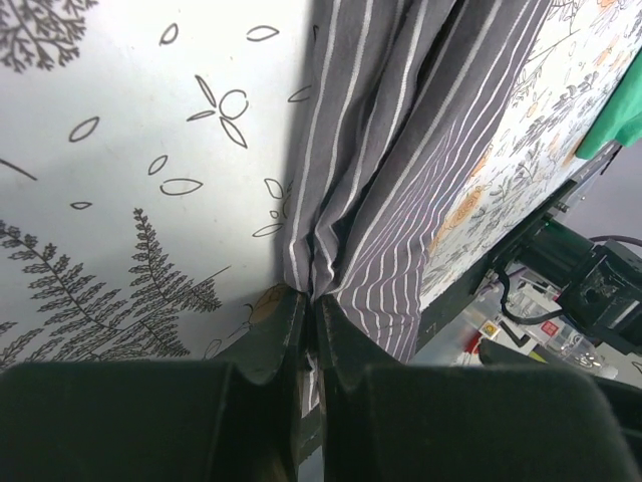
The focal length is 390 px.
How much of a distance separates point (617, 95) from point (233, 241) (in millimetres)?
390

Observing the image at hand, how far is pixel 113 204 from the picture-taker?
0.077 m

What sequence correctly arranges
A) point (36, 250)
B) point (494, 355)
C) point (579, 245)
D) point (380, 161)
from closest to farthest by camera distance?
point (36, 250), point (380, 161), point (494, 355), point (579, 245)

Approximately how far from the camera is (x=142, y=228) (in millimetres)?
85

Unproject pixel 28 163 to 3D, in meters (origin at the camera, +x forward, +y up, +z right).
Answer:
(0.062, 0.013, -0.046)

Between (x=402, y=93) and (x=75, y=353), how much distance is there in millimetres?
101

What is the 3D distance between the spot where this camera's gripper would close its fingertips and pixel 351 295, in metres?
0.018

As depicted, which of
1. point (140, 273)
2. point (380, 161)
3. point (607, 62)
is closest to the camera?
point (140, 273)

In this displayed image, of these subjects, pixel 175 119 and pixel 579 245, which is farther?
pixel 579 245

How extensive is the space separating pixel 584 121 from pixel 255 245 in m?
0.343

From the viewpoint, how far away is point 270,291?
0.138m

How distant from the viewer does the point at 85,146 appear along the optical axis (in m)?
0.067

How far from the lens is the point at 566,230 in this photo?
428 mm

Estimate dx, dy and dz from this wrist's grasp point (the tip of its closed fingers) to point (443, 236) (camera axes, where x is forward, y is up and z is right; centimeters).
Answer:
(9.5, 2.3, 8.3)

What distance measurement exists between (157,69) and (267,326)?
0.061 meters

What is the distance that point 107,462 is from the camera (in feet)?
0.095

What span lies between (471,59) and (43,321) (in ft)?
0.379

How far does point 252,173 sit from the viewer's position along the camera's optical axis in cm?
9.8

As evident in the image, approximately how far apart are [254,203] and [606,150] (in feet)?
1.987

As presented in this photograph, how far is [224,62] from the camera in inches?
2.96

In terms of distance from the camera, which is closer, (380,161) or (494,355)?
(380,161)

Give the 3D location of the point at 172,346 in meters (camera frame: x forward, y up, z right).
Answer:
(0.118, -0.031, -0.042)

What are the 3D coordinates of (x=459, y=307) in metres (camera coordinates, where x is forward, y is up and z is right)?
(0.455, -0.073, 0.170)

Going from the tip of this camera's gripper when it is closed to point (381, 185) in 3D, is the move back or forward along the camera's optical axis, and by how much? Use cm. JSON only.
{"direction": "back", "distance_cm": 3.3}

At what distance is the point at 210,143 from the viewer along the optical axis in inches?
3.31

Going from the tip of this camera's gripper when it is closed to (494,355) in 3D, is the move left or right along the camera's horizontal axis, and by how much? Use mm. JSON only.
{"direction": "right", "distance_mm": 79}

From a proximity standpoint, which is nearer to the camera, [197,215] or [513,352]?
[197,215]
